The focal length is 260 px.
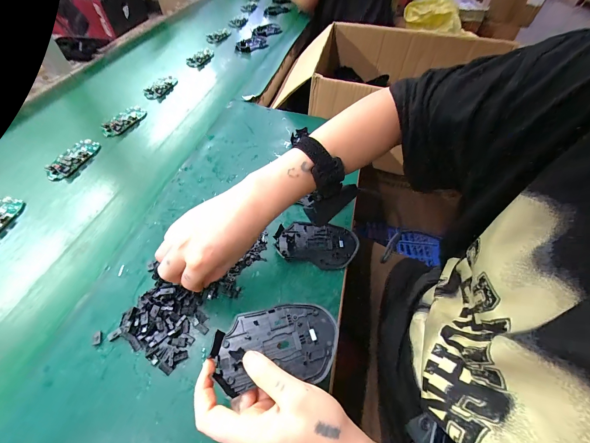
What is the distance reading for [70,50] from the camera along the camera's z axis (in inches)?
25.31

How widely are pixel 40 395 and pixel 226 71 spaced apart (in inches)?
28.07

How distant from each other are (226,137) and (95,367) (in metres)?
0.387

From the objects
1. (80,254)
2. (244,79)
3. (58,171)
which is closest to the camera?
(80,254)

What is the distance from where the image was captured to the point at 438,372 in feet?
0.884

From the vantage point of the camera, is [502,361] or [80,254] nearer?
[502,361]

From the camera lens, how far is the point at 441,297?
34.8 cm

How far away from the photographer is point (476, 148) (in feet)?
0.861

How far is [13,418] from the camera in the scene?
24.2cm

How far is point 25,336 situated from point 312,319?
31.2 centimetres

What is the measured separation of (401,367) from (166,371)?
11.93 inches

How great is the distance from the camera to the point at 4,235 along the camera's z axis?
368 mm

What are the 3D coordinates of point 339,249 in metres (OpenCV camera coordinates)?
(0.062, 0.040, 0.368)

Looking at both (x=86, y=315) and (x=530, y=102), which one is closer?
(x=530, y=102)

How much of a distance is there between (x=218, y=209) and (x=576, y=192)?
295mm

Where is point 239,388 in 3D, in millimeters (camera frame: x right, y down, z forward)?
(-48, 144, 226)

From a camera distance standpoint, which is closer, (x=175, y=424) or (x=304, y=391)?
(x=304, y=391)

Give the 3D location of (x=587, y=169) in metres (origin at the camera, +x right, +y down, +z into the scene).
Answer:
(0.207, -0.037, 0.186)

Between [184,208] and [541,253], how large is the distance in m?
0.416

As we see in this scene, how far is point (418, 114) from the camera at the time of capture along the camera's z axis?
281mm

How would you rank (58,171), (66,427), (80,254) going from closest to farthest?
(66,427) → (80,254) → (58,171)

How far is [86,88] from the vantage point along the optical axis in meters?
0.635

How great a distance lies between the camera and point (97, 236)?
0.367m
